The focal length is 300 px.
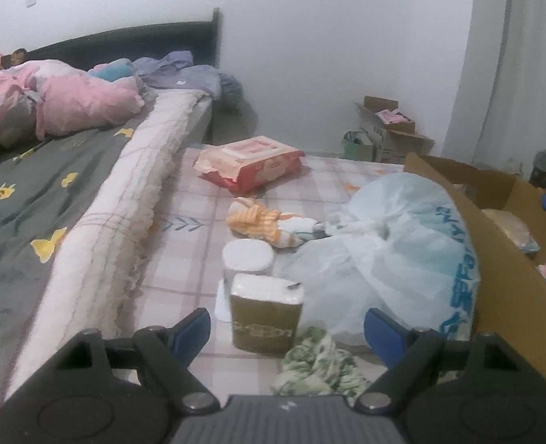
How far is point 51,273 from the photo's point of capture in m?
0.216

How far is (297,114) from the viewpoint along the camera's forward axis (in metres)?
1.973

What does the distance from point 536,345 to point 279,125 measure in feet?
6.578

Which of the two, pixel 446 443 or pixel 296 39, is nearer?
pixel 446 443

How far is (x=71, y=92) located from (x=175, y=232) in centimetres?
66.5

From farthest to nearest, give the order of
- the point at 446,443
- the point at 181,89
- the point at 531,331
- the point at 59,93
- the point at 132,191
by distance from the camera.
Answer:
the point at 181,89 > the point at 59,93 > the point at 132,191 > the point at 531,331 > the point at 446,443

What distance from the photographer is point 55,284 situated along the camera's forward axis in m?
0.207

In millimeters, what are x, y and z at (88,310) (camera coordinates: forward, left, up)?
(206, 153, -70)

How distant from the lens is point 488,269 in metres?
0.251

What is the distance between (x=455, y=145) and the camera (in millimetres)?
1543

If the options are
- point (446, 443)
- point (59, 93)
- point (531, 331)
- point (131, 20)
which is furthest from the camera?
point (131, 20)

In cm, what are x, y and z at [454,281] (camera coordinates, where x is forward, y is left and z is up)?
(21.0, -14.9, -4.7)

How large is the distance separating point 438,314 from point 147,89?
1.444m

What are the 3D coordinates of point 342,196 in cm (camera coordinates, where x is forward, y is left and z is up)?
(53.4, -12.6, 4.7)

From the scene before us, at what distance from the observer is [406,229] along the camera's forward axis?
0.247 metres

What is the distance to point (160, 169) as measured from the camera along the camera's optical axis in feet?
1.507

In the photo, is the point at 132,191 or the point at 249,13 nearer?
the point at 132,191

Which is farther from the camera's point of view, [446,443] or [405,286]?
[405,286]

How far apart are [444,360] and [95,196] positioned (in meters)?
0.412

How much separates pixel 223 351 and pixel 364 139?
1855 mm

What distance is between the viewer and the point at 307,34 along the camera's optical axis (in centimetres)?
168.0

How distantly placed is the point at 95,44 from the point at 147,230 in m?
1.927

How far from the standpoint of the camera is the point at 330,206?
19.61 inches
